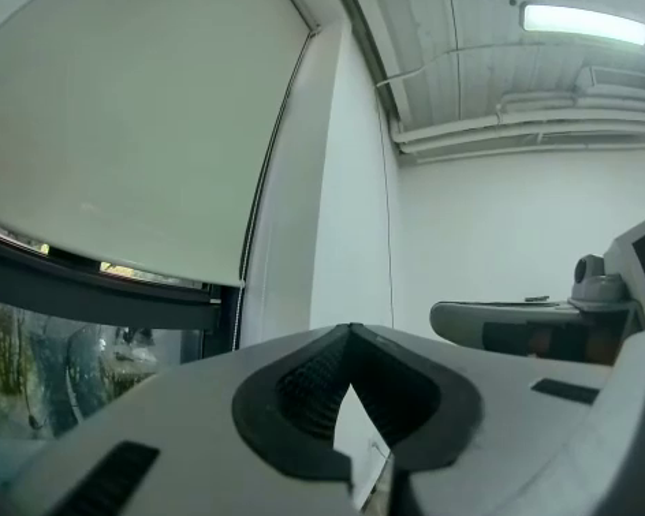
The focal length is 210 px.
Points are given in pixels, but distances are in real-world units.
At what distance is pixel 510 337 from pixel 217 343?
2.019 feet

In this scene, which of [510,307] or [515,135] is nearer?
[510,307]

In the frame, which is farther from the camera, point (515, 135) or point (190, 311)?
point (515, 135)

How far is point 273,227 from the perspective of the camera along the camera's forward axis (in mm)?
547

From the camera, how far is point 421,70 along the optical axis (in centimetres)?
100.4

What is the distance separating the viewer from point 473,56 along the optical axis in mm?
835

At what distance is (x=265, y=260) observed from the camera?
0.539 metres

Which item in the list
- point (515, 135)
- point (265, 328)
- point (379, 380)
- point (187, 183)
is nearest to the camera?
point (379, 380)

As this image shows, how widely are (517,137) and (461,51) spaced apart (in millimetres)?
955

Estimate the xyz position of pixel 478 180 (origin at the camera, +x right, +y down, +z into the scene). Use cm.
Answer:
(141.3, -66.7, 147.2)

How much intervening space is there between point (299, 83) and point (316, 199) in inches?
23.23

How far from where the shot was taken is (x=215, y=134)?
0.425 metres

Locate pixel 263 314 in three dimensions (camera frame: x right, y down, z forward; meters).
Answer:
(-0.147, 0.142, 0.507)

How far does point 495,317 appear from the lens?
0.092 meters

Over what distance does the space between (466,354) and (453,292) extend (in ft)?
5.668

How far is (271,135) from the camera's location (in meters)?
0.596

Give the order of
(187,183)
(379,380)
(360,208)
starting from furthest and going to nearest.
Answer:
(360,208), (187,183), (379,380)

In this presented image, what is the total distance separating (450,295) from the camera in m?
1.474

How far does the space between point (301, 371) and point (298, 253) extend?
41.9 cm

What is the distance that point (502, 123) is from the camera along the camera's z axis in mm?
1041

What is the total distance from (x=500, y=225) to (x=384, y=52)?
1608 millimetres

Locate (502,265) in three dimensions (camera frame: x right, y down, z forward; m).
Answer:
(1.415, 0.105, 1.305)

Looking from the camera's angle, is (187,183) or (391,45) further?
(391,45)
